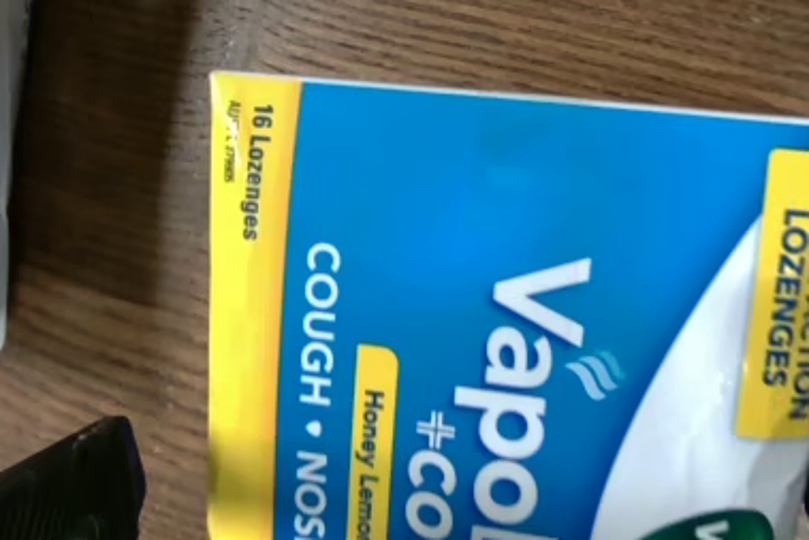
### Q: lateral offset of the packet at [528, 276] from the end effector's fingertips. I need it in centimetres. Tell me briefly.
From here, 0.5 centimetres to the right.

